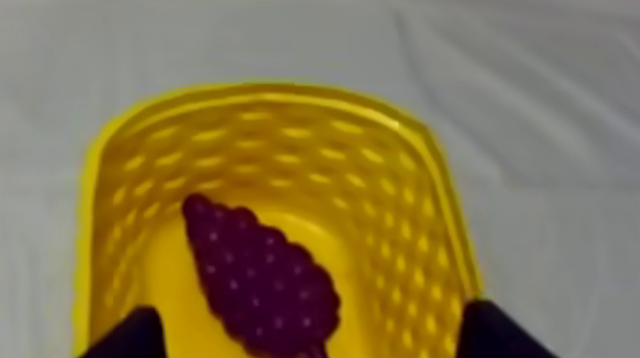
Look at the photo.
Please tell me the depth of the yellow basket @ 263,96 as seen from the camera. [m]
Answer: 0.329 m
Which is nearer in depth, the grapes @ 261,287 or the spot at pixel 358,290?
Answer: the grapes @ 261,287
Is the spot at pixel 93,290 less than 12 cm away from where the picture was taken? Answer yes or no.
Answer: no
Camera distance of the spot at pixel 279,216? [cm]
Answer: 39.9 cm
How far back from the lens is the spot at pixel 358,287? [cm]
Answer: 38.1 cm
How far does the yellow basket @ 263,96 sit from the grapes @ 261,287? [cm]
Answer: 10.1 cm
